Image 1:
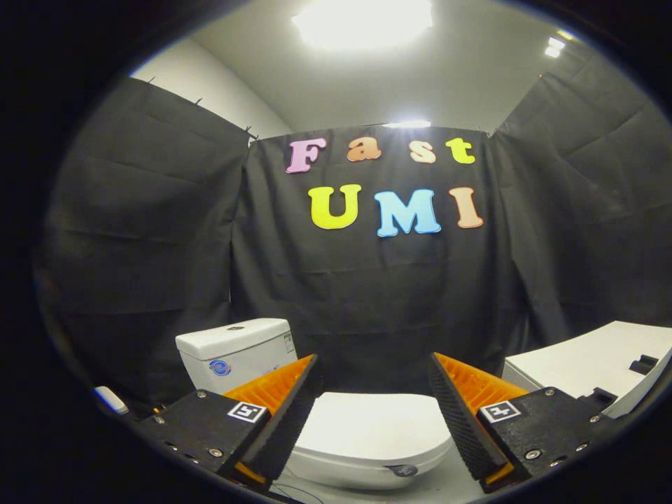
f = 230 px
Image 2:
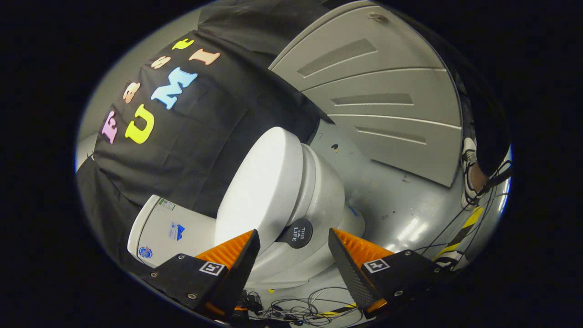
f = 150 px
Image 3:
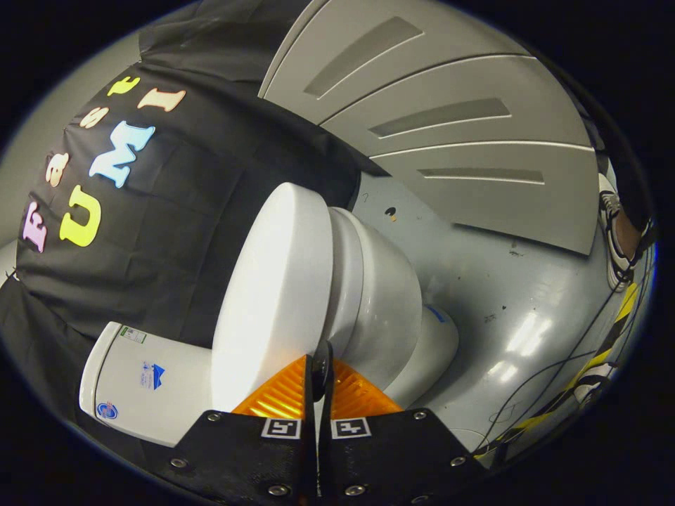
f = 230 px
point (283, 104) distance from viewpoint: 0.27 m
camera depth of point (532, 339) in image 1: 0.71 m
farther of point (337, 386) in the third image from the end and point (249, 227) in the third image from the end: Point (249, 227) in the third image from the end
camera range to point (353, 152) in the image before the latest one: 0.63 m
